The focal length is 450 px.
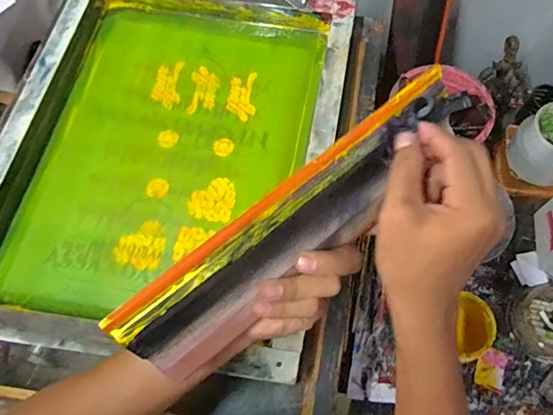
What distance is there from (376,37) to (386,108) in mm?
397

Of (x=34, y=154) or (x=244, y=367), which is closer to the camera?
(x=244, y=367)

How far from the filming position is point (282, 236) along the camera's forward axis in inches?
12.60

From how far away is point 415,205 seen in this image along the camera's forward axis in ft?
0.913

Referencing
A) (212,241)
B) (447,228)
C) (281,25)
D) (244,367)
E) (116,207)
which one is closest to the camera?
(447,228)

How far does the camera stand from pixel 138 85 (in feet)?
2.159

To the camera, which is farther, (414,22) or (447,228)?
(414,22)

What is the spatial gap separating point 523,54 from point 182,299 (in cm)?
79.0

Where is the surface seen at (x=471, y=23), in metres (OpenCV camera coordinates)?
(0.356, -0.335, 0.764)

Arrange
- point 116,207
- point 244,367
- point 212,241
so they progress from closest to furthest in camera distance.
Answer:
1. point 212,241
2. point 244,367
3. point 116,207

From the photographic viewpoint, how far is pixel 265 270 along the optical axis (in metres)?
0.333

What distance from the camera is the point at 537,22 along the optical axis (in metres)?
0.720

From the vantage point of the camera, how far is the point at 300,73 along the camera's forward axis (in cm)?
64.9

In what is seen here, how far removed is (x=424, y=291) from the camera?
284 millimetres

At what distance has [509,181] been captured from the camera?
0.713m

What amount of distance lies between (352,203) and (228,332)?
130mm

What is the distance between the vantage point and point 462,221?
263 mm

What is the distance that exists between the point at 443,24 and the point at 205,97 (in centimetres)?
40.4

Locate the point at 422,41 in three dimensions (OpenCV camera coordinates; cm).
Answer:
(24.6, -28.0, 71.6)

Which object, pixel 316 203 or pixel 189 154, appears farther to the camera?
pixel 189 154

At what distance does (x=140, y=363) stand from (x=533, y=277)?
56.2cm

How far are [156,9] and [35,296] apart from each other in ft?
1.422

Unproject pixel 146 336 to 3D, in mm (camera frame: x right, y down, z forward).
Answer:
(-79, 80, 307)
